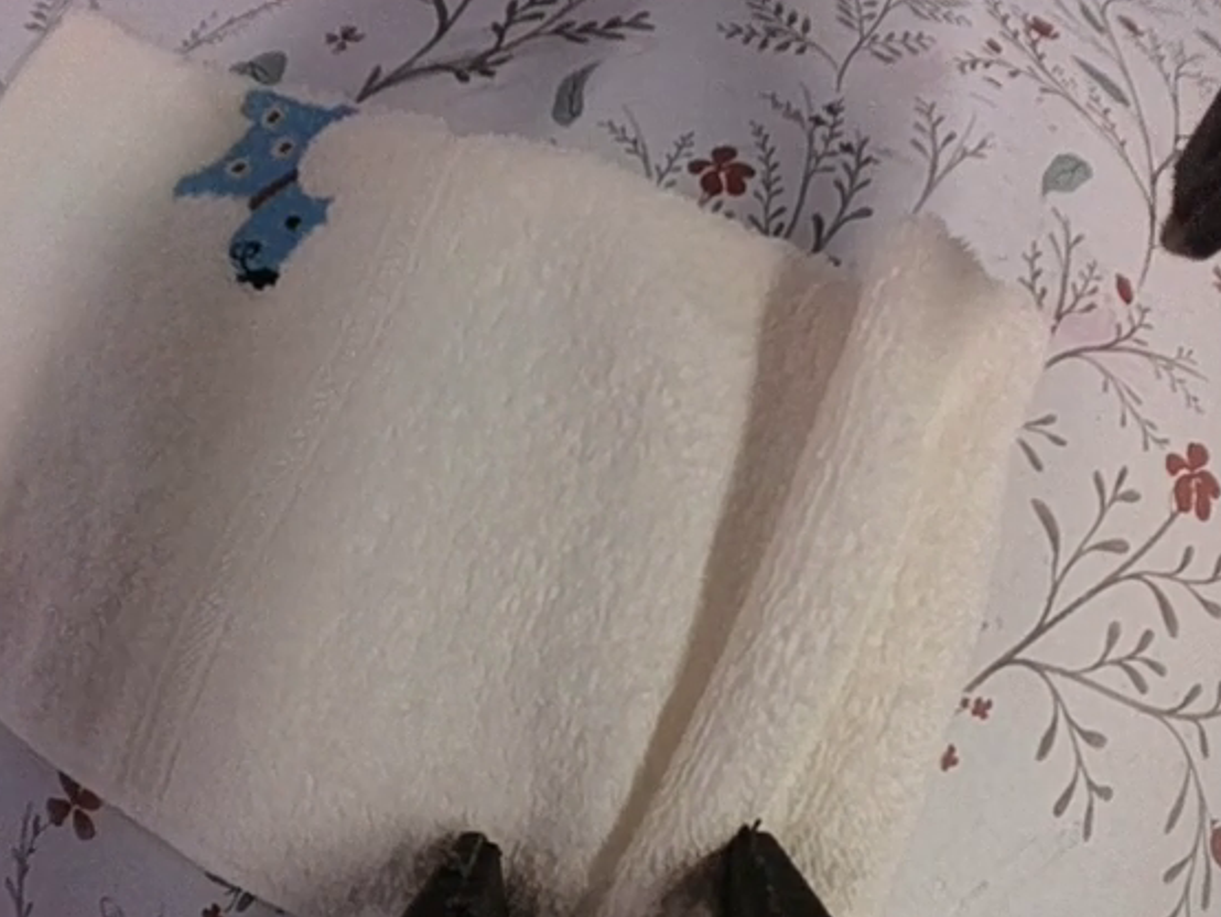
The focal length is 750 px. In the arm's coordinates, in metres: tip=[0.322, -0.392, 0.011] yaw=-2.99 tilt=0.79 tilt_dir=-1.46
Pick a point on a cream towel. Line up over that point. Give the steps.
Cream towel: pixel (402, 483)
Going straight down, the gripper lands at: (615, 865)
Error right in the picture ≈ -0.030 m
Error up in the picture ≈ 0.052 m
Picture right, in the arm's axes = (cos(yaw), sin(yaw)) = (cos(-2.99), sin(-2.99)) = (-0.989, -0.151)
Picture up, in the arm's axes = (-sin(yaw), cos(yaw)) = (0.151, -0.989)
Move = error right × picture right + error up × picture up = -0.030 × (-0.989, -0.151) + 0.052 × (0.151, -0.989) = (0.038, -0.047) m
Target = tip + move = (0.322, -0.392) + (0.038, -0.047) = (0.360, -0.439) m
Distance to move = √(0.038² + (-0.047)²) = 0.060 m
Lined up already (within 0.02 m)? 0.060 ≥ 0.02, so no
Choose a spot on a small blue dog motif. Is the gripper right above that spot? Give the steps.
Small blue dog motif: pixel (258, 166)
Going straight down, the gripper lands at: (615, 865)
Error right in the picture ≈ -0.067 m
Error up in the picture ≈ 0.115 m
Picture right, in the arm's axes = (cos(yaw), sin(yaw)) = (cos(-2.99), sin(-2.99)) = (-0.989, -0.151)
Picture up, in the arm's axes = (-sin(yaw), cos(yaw)) = (0.151, -0.989)
Move = error right × picture right + error up × picture up = -0.067 × (-0.989, -0.151) + 0.115 × (0.151, -0.989) = (0.084, -0.104) m
Target = tip + move = (0.322, -0.392) + (0.084, -0.104) = (0.406, -0.496) m
Distance to move = √(0.084² + (-0.104)²) = 0.134 m
Lined up (within 0.02 m)? 0.134 ≥ 0.02, so no
